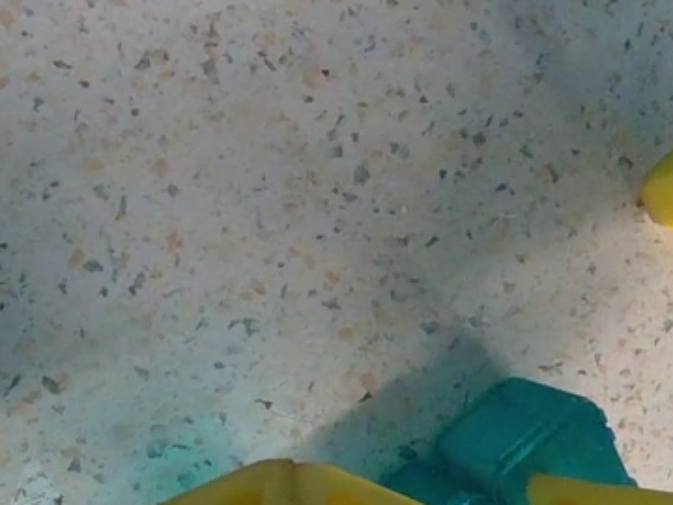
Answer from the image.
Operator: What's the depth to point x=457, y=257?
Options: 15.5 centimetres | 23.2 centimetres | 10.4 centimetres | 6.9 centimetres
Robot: 15.5 centimetres
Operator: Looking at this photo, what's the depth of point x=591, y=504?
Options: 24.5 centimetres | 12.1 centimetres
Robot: 12.1 centimetres
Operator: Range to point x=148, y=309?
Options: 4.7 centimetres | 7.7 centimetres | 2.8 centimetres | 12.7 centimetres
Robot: 12.7 centimetres
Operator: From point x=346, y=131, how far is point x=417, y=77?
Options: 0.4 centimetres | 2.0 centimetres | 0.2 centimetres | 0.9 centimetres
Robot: 2.0 centimetres
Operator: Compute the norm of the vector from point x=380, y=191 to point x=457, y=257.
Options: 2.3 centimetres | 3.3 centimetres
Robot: 2.3 centimetres
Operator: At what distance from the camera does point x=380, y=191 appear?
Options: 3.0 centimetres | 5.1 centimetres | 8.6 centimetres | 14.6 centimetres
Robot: 14.6 centimetres
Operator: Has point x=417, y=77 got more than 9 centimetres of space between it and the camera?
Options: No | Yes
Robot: Yes
